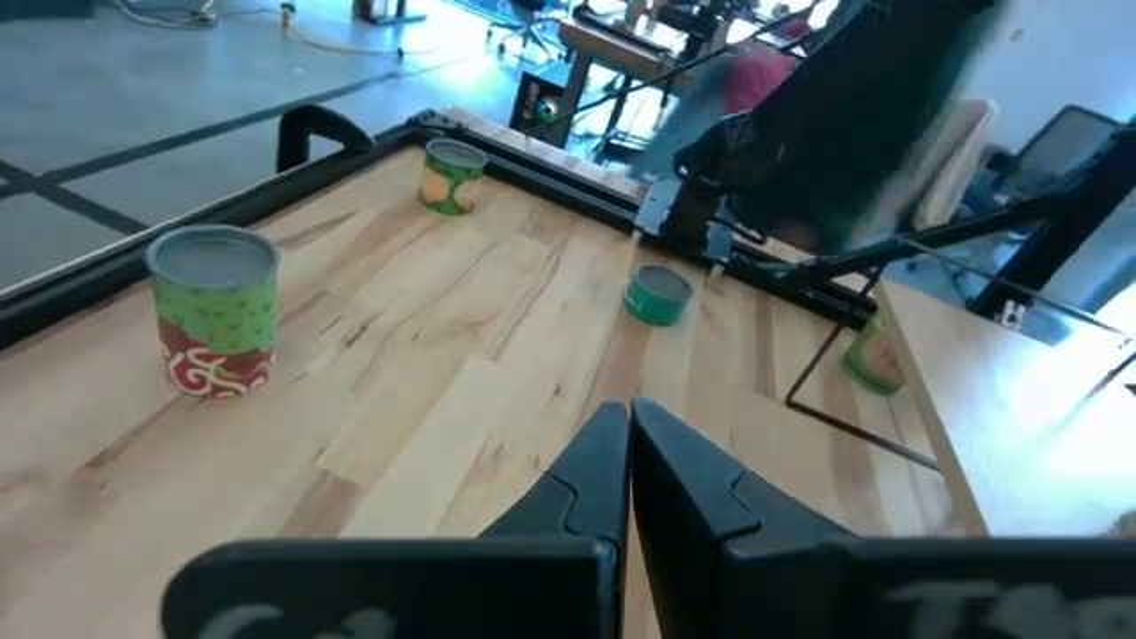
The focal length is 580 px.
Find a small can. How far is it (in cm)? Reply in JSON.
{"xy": [210, 260], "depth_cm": 33.1}
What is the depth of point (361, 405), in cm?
38.4
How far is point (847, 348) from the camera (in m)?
0.65
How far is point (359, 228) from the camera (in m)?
0.55
